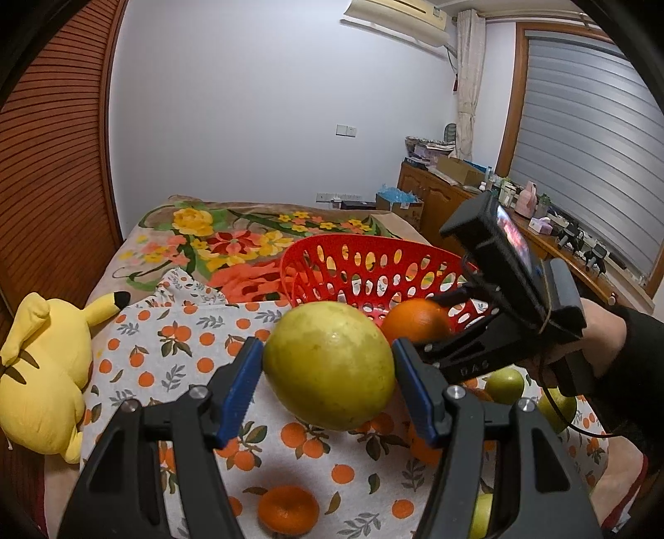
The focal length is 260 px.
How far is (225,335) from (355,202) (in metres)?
2.113

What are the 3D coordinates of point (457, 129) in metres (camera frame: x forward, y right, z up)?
(1.696, 1.076, 1.237)

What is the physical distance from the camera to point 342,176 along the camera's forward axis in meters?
2.103

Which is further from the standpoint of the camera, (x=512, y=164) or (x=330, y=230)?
(x=512, y=164)

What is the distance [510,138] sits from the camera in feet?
4.496

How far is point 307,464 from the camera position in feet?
0.595

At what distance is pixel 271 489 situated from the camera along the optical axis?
14.1cm

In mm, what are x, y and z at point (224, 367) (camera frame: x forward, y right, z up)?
(91, -42, -36)

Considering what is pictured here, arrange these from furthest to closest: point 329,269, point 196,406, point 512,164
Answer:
point 512,164 > point 329,269 > point 196,406

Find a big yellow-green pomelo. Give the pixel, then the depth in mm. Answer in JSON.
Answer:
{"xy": [328, 365], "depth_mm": 94}

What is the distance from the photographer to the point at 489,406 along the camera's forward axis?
2.71 inches

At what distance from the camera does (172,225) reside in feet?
3.164

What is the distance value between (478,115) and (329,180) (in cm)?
148.7

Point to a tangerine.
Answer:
(287, 513)

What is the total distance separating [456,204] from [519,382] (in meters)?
1.645

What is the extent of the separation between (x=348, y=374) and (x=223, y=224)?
1.158 m

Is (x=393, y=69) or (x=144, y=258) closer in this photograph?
(x=144, y=258)

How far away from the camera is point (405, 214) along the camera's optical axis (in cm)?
188.3

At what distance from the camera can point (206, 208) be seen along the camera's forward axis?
1.120 metres

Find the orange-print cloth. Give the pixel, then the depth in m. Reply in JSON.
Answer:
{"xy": [173, 343], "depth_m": 0.263}
